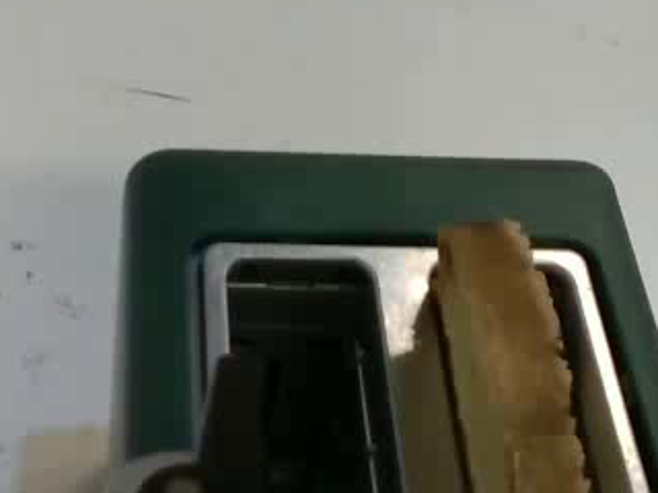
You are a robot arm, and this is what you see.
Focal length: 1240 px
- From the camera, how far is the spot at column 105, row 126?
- About 518 millimetres.
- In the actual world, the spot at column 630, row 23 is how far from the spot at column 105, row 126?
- That's roughly 261 millimetres.
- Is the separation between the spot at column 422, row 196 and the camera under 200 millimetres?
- no
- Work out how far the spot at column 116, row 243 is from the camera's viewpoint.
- 481 millimetres.
